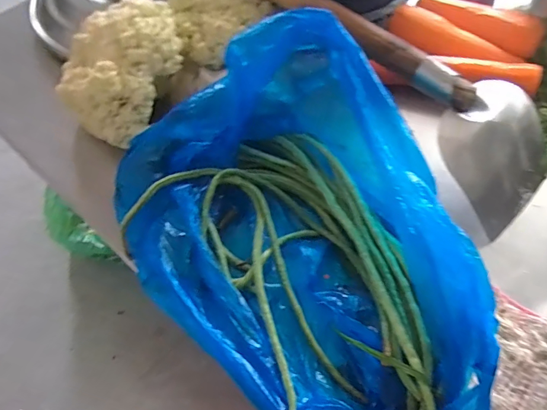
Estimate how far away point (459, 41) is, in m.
0.479
